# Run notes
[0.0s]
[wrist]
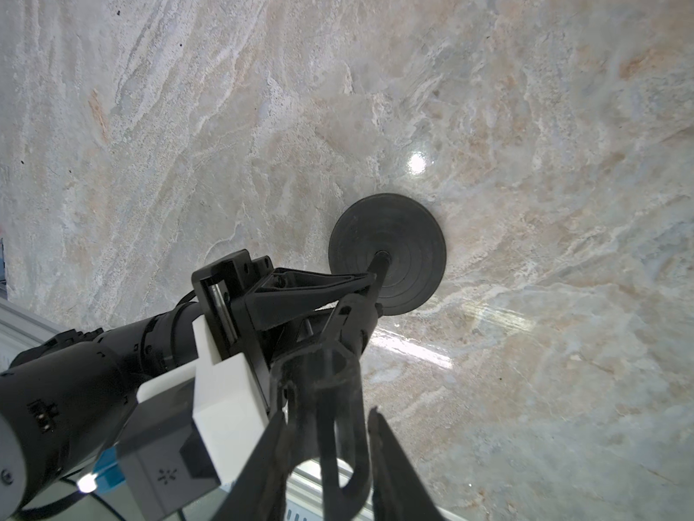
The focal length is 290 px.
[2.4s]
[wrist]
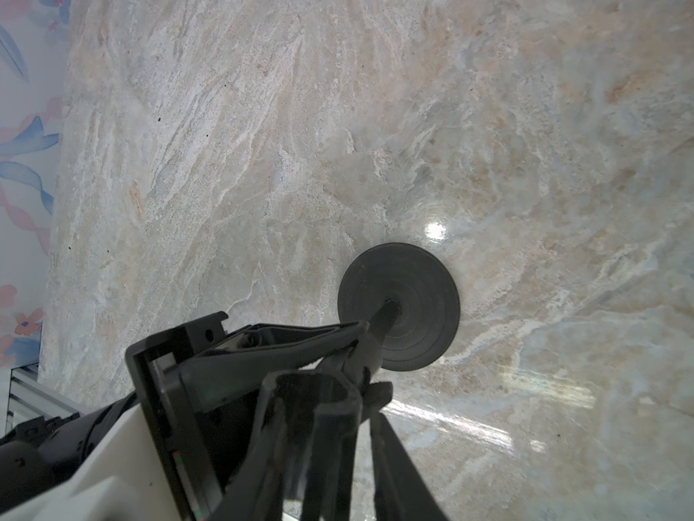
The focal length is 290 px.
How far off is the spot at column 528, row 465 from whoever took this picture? 10.0 inches.
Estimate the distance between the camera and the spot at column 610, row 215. I'd estimate 9.5 inches.
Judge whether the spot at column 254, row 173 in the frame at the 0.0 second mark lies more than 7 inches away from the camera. yes
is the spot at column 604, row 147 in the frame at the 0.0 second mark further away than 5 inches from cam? yes
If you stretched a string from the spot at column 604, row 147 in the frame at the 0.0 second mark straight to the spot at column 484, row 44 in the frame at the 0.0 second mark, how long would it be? My estimate is 4.9 inches.
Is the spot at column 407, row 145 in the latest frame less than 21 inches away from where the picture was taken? yes
